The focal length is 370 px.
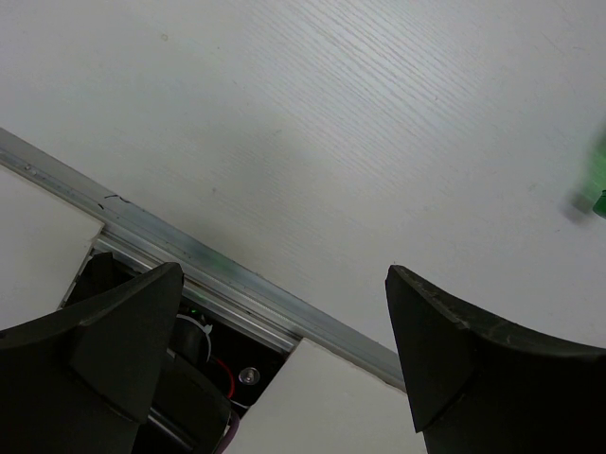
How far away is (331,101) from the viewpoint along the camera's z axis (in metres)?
0.300

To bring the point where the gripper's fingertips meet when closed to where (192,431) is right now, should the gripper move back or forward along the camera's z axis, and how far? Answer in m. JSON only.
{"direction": "forward", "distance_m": 0.071}

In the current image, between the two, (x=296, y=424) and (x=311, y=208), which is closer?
(x=311, y=208)

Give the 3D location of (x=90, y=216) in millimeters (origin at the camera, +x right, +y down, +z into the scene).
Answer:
(-174, -12, 312)

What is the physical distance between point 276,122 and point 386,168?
0.102m

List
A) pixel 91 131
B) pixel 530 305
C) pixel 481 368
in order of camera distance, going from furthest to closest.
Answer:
pixel 530 305 > pixel 91 131 > pixel 481 368

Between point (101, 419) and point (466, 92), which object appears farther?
point (466, 92)

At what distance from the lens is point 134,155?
0.994 feet

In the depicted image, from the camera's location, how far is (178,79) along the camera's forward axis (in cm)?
28.9

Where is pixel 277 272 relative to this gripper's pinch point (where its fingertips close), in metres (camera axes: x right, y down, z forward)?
(-0.011, 0.022, 0.190)

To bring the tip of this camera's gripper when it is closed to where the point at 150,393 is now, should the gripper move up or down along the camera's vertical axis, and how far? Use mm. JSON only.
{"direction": "down", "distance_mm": 36}

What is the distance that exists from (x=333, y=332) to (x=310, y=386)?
0.057m

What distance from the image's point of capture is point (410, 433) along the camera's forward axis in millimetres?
385

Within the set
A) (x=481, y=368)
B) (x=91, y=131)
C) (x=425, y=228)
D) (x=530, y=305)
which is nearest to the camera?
(x=481, y=368)

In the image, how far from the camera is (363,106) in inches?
11.93

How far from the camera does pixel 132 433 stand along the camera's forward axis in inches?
4.24

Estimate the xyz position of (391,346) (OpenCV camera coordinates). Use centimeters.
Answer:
(9.5, 11.6, 36.9)

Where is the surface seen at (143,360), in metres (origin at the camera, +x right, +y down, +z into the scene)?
(-0.047, 0.040, 0.114)

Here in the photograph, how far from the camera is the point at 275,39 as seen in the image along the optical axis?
0.285m

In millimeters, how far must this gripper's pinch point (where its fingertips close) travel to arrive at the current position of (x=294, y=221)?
179

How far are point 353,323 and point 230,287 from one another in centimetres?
12.3

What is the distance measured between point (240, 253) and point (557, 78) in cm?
30.5

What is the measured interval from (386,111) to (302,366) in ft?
0.806

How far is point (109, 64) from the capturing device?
283 mm

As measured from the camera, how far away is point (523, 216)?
338 millimetres

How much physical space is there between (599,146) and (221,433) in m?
0.385

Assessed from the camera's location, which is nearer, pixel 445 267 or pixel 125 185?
pixel 125 185
